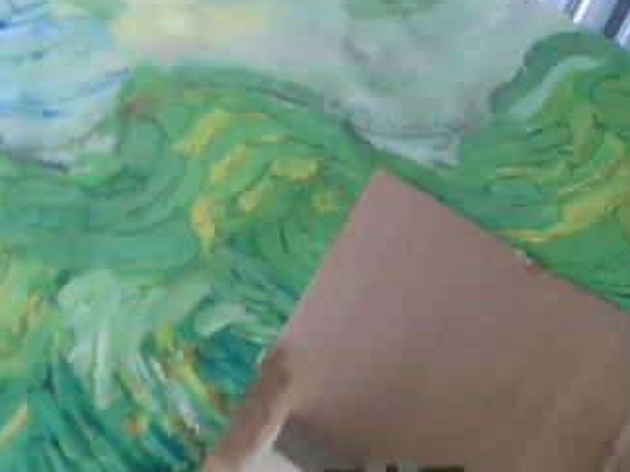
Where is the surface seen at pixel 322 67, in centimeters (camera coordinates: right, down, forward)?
(0.4, -7.3, 38.5)

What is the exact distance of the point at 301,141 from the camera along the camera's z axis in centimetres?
38.5

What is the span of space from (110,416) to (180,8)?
0.582 feet

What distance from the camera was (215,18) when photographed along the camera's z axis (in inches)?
15.28

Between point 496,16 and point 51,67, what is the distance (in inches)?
7.59

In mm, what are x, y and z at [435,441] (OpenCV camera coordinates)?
(51, 88, 372)

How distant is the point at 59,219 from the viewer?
0.39 meters

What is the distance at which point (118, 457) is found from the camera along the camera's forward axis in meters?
0.39

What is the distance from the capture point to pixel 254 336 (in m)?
0.39

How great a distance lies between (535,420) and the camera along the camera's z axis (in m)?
0.37

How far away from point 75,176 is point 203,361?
0.317 ft

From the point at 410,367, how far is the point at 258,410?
2.63 inches

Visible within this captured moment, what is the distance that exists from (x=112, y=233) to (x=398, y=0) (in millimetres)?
159

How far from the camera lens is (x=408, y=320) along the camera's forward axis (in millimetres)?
375

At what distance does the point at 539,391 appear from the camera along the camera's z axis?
37.1cm

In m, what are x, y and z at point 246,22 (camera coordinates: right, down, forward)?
(-0.029, -0.092, 0.387)

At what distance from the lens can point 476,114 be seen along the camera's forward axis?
380mm

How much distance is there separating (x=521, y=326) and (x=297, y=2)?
17.1 centimetres
